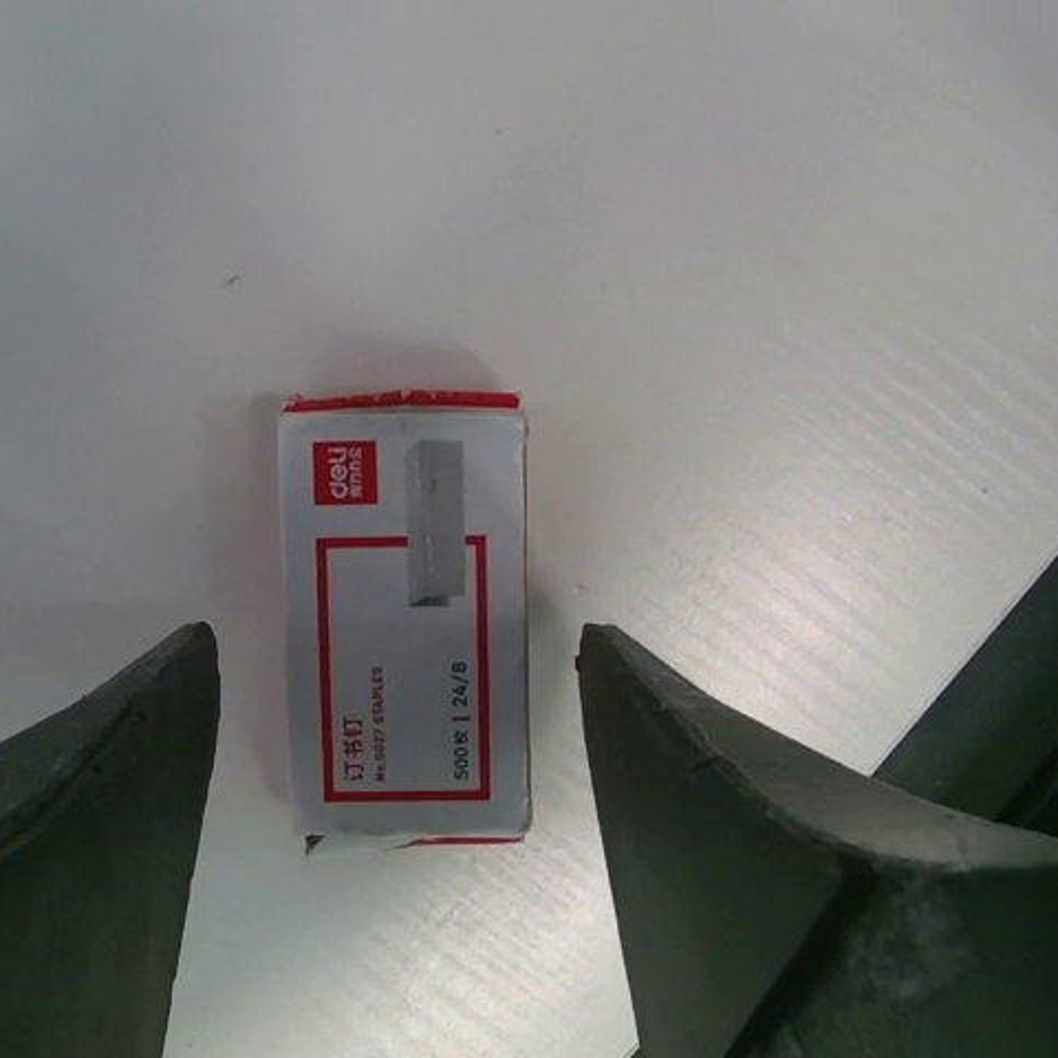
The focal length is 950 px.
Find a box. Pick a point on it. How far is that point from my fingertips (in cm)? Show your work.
Where the fingertips would meet: at (397, 648), depth ≈ 14.9 cm
Box: at (406, 457), depth ≈ 14.8 cm
Forward = object depth - fingertip depth = 14.8 - 14.9 = -0.1 cm
Right of the fingertips ≈ 0.1 cm
Down from the fingertips ≈ -3.0 cm
Total distance = √(forward² + right² + down²) = √((-0.1)² + 0.1² + (-3.0)²) = 3.0 cm
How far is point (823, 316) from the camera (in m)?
0.156
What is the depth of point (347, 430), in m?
0.148
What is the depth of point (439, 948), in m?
0.168
